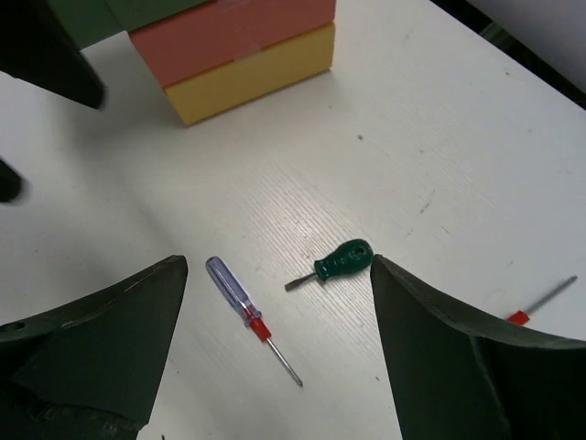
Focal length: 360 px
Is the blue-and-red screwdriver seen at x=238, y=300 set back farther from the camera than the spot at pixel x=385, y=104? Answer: nope
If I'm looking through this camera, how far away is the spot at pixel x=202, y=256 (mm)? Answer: 399 mm
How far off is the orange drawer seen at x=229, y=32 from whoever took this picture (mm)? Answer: 338 mm
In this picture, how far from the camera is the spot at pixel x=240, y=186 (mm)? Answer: 420 mm
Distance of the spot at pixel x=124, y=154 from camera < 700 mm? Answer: yep
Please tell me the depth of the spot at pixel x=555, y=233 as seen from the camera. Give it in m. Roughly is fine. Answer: 0.38 m
